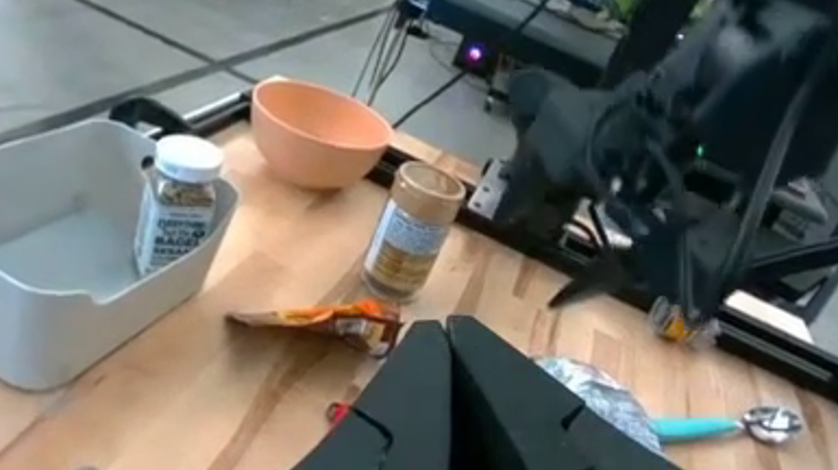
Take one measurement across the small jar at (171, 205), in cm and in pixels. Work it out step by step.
Real span: about 4.8 cm
Edges: (143, 200), (214, 214)
Span in the image = sqrt((214 - 143)^2 + (214 - 200)^2) = 72 px
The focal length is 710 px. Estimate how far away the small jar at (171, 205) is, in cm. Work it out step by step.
Distance = focal length * real span / span in the image = 710 * 4.8 / 72 = 47.3 cm
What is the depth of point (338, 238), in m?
0.676
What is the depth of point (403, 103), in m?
3.360
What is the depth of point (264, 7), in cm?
421.1
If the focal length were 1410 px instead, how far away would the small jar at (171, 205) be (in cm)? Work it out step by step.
Distance = focal length * real span / span in the image = 1410 * 4.8 / 72 = 94.0 cm
